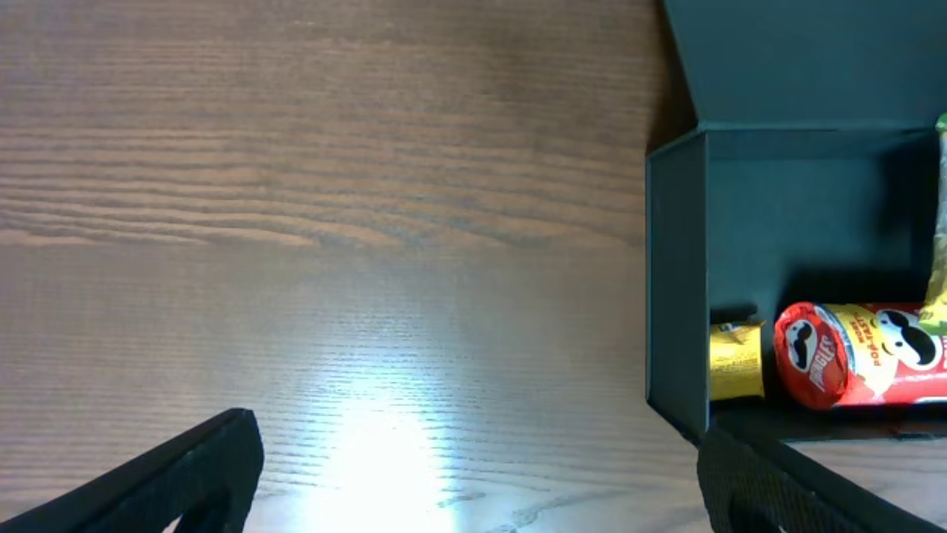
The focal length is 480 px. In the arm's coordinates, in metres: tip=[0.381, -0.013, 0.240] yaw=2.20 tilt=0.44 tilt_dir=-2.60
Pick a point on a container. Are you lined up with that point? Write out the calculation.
Container: at (673, 296)
Going straight down, the gripper lands at: (460, 309)
Gap right in the picture: about 0.137 m
Gap up in the picture: about 0.013 m
Picture right, in the arm's axes = (cos(yaw), sin(yaw)) = (cos(2.20), sin(2.20)) = (-0.589, 0.808)
Picture up, in the arm's axes = (-sin(yaw), cos(yaw)) = (-0.808, -0.589)
Move = gap right * picture right + gap up * picture up = 0.137 * (-0.589, 0.808) + 0.013 * (-0.808, -0.589) = (-0.091, 0.103) m
Goal = tip + move = (0.381, -0.013) + (-0.091, 0.103) = (0.290, 0.090) m
Distance to move = sqrt((-0.091)^2 + 0.103^2) = 0.137 m
Lined up (within 0.02 m)? 0.137 >= 0.02, so no
